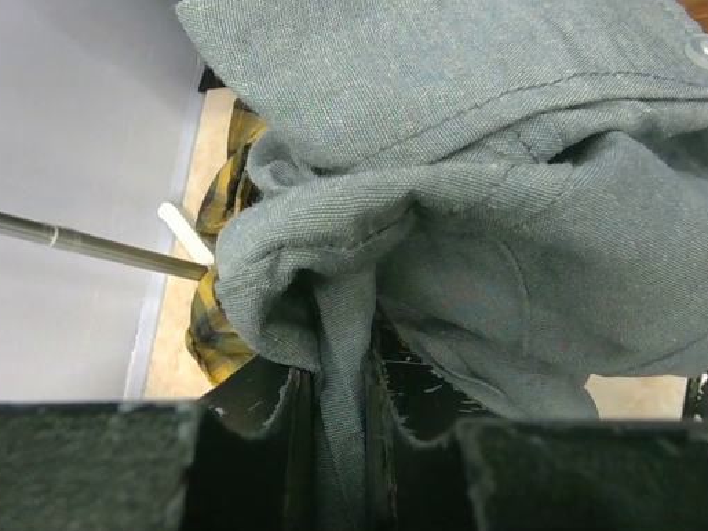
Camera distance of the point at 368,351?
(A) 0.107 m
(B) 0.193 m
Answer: A
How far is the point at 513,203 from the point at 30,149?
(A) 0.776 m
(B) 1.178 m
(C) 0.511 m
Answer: A
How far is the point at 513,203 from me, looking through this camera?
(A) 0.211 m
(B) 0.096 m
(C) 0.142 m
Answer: B
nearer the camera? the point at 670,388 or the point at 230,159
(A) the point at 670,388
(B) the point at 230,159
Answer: A
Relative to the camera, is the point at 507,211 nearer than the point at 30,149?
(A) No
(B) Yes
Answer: B
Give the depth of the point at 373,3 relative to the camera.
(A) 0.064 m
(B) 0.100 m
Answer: B
